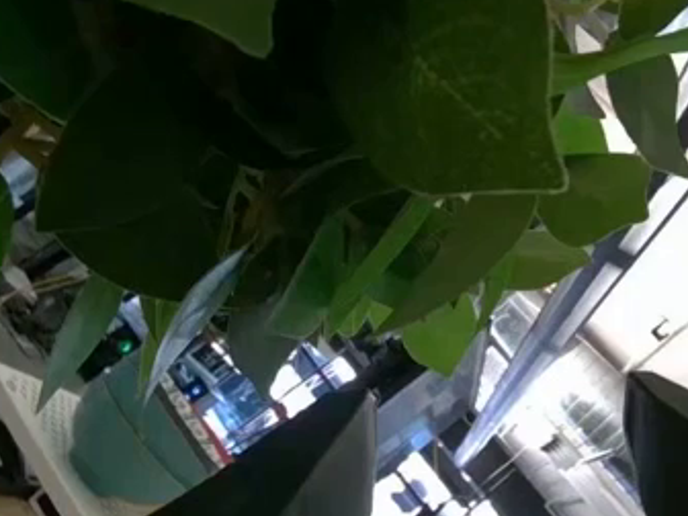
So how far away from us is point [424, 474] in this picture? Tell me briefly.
4.45 m.
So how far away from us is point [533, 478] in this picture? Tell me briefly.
4.48 m.
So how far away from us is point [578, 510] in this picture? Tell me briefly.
4.47 m.
